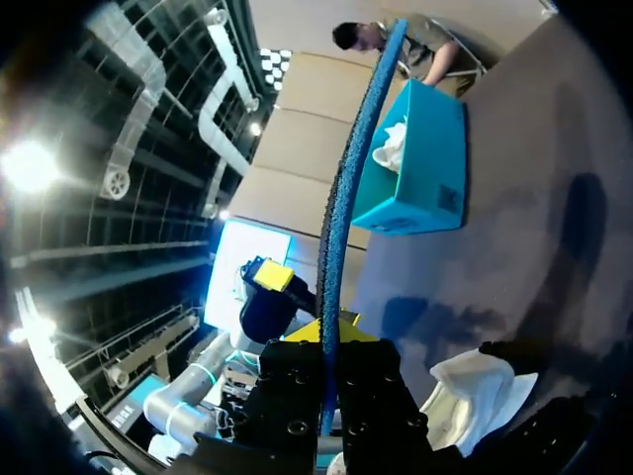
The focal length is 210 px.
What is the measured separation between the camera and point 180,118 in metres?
3.21

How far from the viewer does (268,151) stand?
6.917 ft

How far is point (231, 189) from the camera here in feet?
18.98

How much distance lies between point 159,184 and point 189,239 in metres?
2.08

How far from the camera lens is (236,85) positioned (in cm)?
406.2

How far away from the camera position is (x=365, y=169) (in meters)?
0.67

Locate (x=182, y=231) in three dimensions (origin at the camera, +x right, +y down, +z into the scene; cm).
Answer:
(-409.3, -34.0, 469.4)

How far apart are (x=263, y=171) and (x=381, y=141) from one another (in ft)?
5.84

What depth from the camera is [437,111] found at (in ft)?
1.04

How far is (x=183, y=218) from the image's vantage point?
461.0 cm

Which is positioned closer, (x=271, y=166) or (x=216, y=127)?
(x=271, y=166)

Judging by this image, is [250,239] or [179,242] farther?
[179,242]

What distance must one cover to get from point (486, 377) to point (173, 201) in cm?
577.9

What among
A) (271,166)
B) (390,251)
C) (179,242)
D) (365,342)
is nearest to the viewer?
(365,342)

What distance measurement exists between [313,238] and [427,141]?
1652mm

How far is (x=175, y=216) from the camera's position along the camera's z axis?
14.042 feet

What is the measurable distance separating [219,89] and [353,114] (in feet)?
13.68

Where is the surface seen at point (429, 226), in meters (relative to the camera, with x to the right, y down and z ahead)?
(0.196, -0.034, 0.379)

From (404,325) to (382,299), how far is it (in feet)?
0.56

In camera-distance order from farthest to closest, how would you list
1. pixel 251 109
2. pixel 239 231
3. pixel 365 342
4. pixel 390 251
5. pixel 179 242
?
pixel 251 109 → pixel 179 242 → pixel 239 231 → pixel 390 251 → pixel 365 342

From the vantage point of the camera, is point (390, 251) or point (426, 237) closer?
point (426, 237)

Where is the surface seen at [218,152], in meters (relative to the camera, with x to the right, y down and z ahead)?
(-3.084, -2.475, 4.716)

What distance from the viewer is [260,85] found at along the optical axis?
467.6 cm
